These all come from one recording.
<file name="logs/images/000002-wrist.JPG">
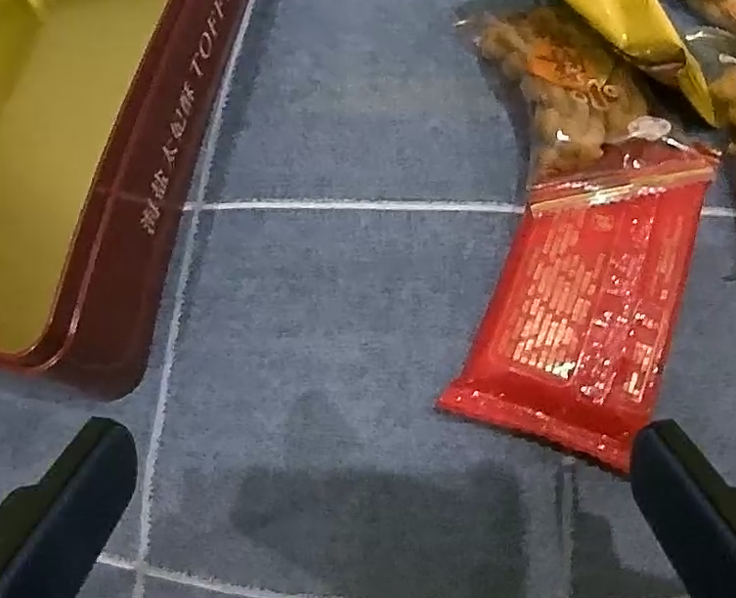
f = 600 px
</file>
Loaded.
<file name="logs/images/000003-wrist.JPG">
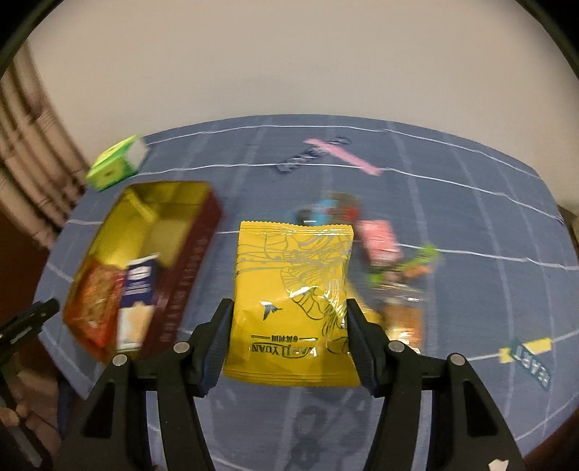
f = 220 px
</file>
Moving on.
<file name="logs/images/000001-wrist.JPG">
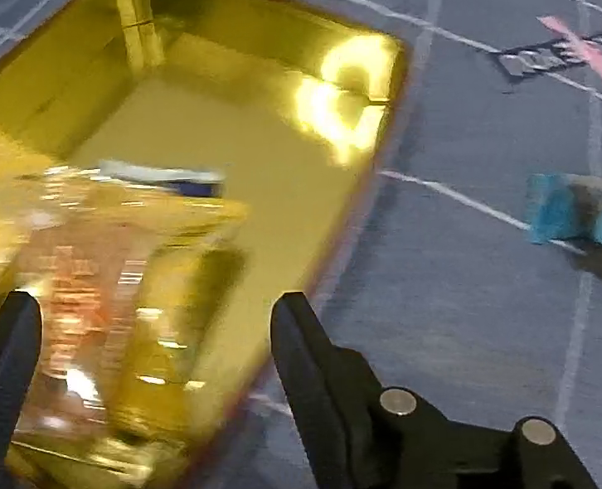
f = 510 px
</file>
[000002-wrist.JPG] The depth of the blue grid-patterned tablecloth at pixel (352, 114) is 21 cm.
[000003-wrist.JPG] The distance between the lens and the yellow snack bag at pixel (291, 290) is 11 cm.
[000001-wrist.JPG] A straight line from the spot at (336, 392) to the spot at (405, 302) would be 14 cm long.
